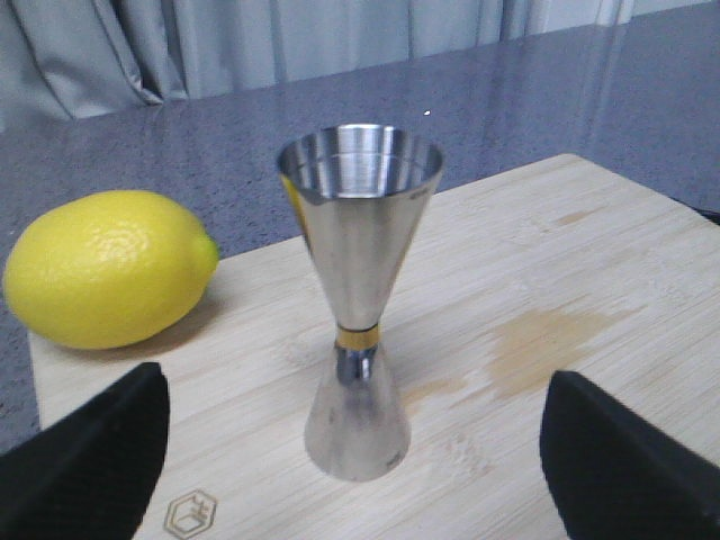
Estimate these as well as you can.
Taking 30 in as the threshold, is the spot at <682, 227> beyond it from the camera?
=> no
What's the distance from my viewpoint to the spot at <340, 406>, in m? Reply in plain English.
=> From the lens, the spot at <340, 406> is about 0.195 m away.
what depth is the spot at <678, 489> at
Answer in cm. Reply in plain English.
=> Looking through the camera, the spot at <678, 489> is about 7.0 cm away.
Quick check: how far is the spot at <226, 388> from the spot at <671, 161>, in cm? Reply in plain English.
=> The distance from the spot at <226, 388> to the spot at <671, 161> is 40.8 cm.
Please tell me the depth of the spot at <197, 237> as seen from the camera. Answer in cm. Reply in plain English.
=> Relative to the camera, the spot at <197, 237> sits at a depth of 24.1 cm.
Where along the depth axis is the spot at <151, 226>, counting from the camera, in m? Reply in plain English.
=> The camera is separated from the spot at <151, 226> by 0.227 m.
